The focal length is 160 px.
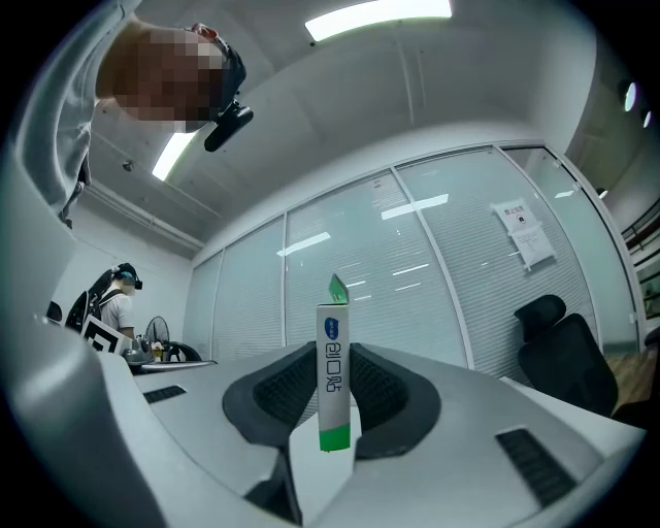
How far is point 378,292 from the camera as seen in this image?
949 mm

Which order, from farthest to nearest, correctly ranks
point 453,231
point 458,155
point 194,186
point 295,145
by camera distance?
1. point 194,186
2. point 295,145
3. point 458,155
4. point 453,231

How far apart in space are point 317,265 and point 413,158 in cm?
134.7

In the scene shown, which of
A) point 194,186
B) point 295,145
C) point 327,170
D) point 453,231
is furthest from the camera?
point 194,186

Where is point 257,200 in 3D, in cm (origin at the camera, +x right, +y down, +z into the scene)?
(-111.3, -95.4, 213.3)

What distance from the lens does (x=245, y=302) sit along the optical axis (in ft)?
4.700

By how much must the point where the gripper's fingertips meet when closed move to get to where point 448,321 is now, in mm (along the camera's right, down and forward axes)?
(656, 267, 610)

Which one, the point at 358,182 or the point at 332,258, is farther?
the point at 358,182

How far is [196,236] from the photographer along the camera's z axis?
2.904 m

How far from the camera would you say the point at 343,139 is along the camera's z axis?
1.830 meters

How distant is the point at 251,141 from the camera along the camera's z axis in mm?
1909

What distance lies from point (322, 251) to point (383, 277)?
1.750 ft

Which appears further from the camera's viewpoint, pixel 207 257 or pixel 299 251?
pixel 207 257

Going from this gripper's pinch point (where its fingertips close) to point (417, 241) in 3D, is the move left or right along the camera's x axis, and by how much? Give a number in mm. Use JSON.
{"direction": "right", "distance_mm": 581}

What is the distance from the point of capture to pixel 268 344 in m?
1.144

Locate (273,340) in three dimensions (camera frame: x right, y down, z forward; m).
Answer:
(-0.460, 0.622, 1.138)

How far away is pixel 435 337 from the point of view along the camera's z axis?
0.716 meters

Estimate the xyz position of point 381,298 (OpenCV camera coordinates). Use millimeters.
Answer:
(310, 217, 929)

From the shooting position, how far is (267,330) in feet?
3.938

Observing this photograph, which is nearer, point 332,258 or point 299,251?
point 332,258

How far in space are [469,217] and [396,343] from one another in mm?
982

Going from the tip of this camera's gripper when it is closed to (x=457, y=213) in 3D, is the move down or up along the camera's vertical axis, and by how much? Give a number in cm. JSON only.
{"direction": "up", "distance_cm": 40.4}

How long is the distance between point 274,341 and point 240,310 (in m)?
0.573

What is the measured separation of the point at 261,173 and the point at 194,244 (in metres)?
1.821

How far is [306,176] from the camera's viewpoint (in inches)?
70.84

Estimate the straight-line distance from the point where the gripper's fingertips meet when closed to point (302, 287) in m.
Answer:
1.128

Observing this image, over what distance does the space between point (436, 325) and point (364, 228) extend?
0.820 metres
